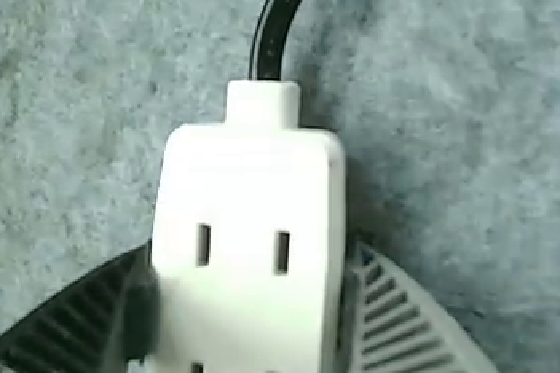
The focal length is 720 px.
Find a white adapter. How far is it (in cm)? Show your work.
Pixel: (248, 239)
Edges: (152, 253), (341, 273)
Span in pixels = √((341 − 152)² + (273 − 253)²) = 190 px
True span ≈ 3.0 cm
Depth = focal length × true span / span in pixels = 720 × 3.0 / 190 = 11.4 cm
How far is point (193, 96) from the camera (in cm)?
13.1
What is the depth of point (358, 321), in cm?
10.3
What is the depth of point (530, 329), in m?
0.110
